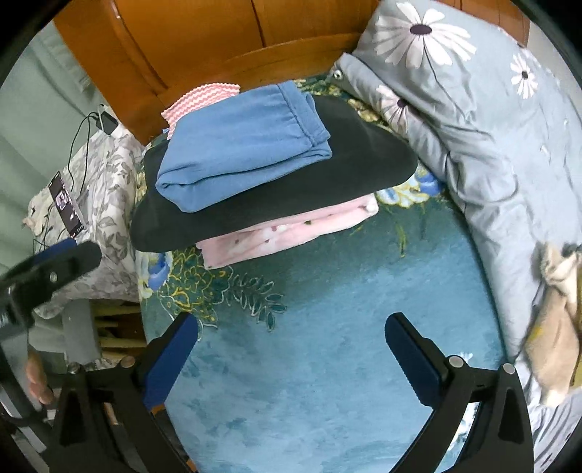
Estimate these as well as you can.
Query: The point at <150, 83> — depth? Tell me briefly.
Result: The point at <150, 83> is at a depth of 32.7 cm.
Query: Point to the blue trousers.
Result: <240, 145>
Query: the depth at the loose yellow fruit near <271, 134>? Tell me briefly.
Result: I can't answer that: there isn't a loose yellow fruit in the photo.
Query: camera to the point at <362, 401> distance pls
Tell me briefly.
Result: From where the picture was taken, the point at <362, 401> is about 21.8 cm away.
